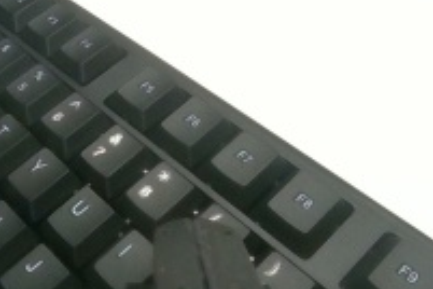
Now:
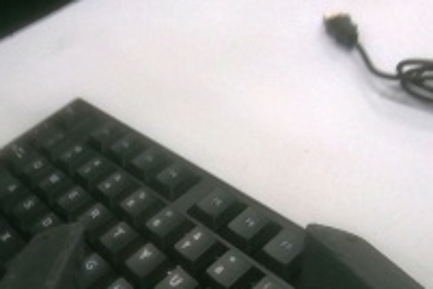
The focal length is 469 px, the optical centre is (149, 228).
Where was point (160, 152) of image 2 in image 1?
[70, 10]
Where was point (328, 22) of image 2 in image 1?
out of view
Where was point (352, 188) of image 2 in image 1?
[333, 77]
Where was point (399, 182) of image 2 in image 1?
[395, 70]
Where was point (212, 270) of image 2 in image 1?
[134, 192]
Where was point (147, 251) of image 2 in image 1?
[41, 160]
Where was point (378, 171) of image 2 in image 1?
[368, 54]
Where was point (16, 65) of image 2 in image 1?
out of view
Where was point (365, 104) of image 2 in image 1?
out of view
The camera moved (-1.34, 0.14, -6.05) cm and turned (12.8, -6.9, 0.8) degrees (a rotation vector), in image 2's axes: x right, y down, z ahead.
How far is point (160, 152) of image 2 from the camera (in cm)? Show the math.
Same point in image 1: (70, 10)
Lens distortion: small
With the camera's turn undone = (70, 10) rotated by (-12.8, 6.9, -0.8) degrees = (129, 130)
Disparity in x = 129 - 160 = -31 px
Pixels from centre = 129 - 149 = -20 px
Depth = (focal length * move right - pixels from centre * move ahead) / disparity = (469 * (-1.34) - (-20) * (-6.05)) / (-31) = (-628.46 - 121) / (-31) = -749.46 / (-31) = 24.2 cm
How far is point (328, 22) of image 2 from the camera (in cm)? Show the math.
Same point in image 1: out of view, so can't triangulate
Depth by eye ~ 31.5 cm
